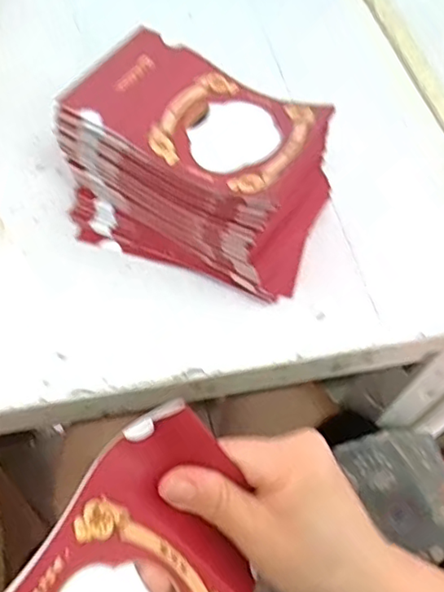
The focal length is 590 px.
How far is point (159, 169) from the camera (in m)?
0.36
